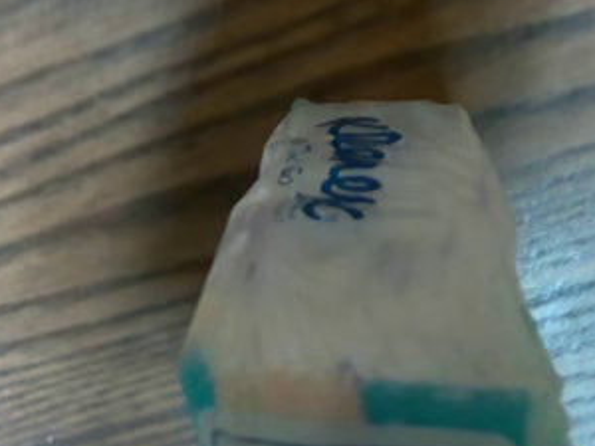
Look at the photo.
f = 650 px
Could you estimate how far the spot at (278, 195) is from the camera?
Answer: Approximately 6.3 cm.
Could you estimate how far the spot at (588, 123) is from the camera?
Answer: Approximately 8.1 cm.
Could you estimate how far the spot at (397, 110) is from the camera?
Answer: Approximately 7.9 cm.
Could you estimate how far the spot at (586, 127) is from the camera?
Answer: Approximately 8.1 cm.
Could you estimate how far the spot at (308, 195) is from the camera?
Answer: Approximately 6.1 cm.
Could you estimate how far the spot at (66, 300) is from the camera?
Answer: Approximately 10.0 cm.
